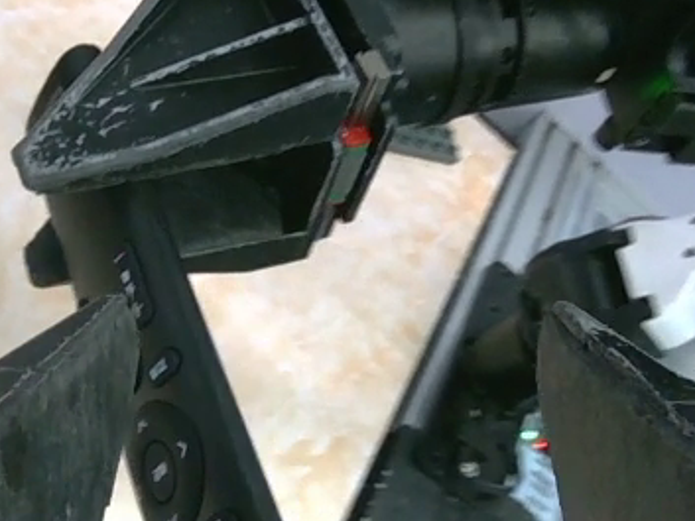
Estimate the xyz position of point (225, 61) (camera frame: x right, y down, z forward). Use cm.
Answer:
(-3.1, -5.0, 21.1)

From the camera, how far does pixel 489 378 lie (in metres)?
0.580

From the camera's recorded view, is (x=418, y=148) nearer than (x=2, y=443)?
No

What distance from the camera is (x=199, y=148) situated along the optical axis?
201 mm

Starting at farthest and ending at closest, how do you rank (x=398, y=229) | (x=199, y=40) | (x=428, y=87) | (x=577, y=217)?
(x=577, y=217)
(x=398, y=229)
(x=428, y=87)
(x=199, y=40)

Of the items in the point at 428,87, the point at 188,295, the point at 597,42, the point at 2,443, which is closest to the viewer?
the point at 2,443

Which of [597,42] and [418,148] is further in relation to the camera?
[418,148]

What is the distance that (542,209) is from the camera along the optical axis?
0.751 metres

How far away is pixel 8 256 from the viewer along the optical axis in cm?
46.4

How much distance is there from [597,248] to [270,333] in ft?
0.672

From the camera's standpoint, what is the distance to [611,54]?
28.7 cm

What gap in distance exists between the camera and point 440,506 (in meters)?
0.542

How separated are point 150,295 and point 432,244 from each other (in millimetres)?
477

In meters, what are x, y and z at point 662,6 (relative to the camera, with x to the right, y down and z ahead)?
(0.103, -0.084, 0.277)

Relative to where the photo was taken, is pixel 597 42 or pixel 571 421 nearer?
pixel 571 421

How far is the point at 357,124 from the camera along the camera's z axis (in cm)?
23.0

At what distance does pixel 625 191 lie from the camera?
838 millimetres

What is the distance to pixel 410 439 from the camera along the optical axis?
554 millimetres

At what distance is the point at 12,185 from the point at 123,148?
0.319m

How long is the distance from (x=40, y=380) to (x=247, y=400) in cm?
40.9

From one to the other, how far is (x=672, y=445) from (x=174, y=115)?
0.482 feet

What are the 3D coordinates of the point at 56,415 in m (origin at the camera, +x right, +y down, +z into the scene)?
(-0.037, 0.019, 0.107)

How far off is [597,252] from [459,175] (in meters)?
0.224
